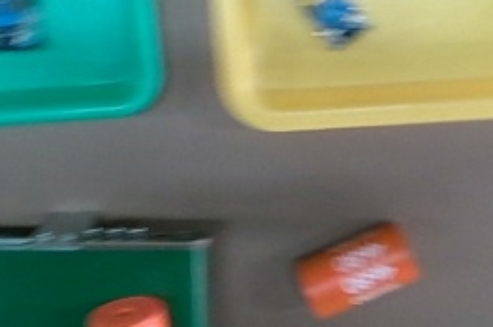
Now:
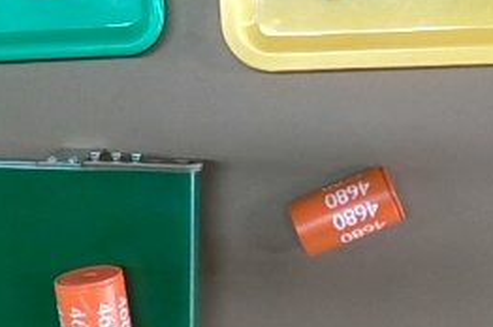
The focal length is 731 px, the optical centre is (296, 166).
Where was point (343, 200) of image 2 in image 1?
[355, 262]
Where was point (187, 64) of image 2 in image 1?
[184, 122]
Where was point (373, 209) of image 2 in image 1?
[388, 272]
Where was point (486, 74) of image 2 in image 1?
out of view
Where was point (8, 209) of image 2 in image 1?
[0, 294]
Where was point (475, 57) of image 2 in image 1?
[491, 111]
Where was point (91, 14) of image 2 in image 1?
[77, 71]
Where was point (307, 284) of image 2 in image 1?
out of view
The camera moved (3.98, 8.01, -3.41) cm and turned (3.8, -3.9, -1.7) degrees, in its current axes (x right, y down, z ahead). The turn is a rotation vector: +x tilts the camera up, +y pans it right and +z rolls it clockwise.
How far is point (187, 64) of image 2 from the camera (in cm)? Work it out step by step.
In image 1: (184, 122)
Lens distortion: small
Without the rotation = (184, 122) rotated by (-3.8, 3.9, 1.7) degrees = (235, 168)
Disparity in y = 168 - 64 = 104 px
Pixels from centre = 168 - 166 = 2 px
Depth = (focal length * move down - pixels from centre * move ahead) / disparity = (731 * 8.01 - 2 * (-3.41)) / 104 = (5855.31 - (-6.82)) / 104 = 5862.13 / 104 = 56.4 cm
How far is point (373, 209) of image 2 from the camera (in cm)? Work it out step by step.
In image 1: (388, 272)
Lens distortion: small
Without the rotation = (388, 272) rotated by (-3.8, 3.9, 1.7) degrees = (437, 327)
Disparity in y = 327 - 209 = 118 px
Pixels from centre = 327 - 166 = 161 px
Depth = (focal length * move down - pixels from centre * move ahead) / disparity = (731 * 8.01 - 161 * (-3.41)) / 118 = (5855.31 - (-549.01)) / 118 = 6404.32 / 118 = 54.3 cm
